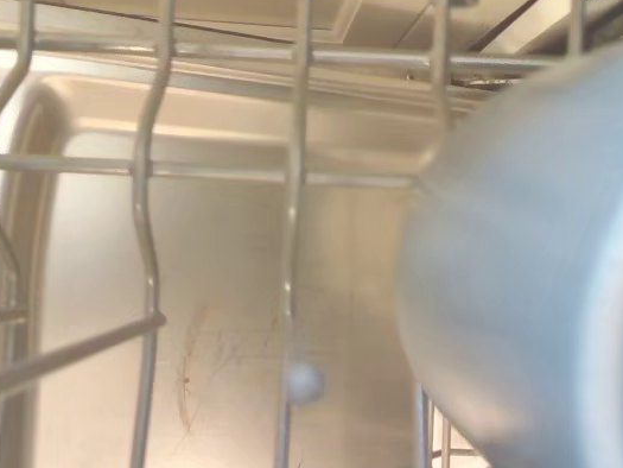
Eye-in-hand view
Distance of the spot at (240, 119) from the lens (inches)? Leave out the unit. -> 17.2
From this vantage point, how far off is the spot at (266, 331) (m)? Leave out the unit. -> 0.472
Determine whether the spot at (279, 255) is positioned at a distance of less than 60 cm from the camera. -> Yes
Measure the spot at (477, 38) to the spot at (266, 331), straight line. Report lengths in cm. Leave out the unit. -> 27.5
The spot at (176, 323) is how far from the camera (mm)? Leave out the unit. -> 459
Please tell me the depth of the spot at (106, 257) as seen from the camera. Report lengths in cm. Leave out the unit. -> 44.2
